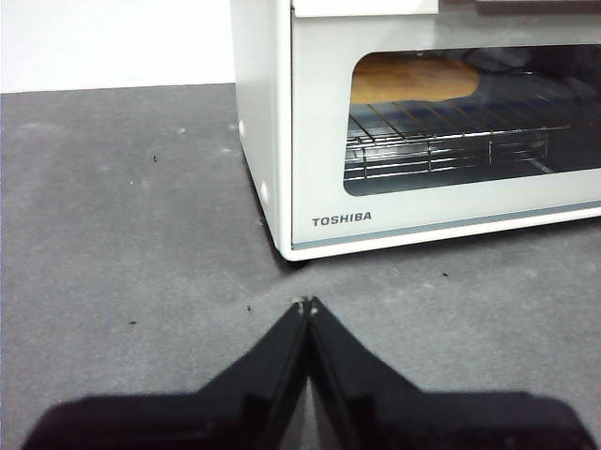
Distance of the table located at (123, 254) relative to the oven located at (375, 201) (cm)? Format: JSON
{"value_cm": 19.4}
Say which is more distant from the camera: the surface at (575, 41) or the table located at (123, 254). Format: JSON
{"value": "table located at (123, 254)"}
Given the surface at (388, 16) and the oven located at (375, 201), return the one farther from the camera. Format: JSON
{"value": "oven located at (375, 201)"}
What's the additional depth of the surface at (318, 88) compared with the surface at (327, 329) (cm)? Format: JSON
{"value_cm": 11.7}
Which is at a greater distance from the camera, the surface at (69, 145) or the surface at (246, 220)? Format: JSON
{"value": "surface at (69, 145)"}
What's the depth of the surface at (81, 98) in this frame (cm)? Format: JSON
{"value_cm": 60.7}
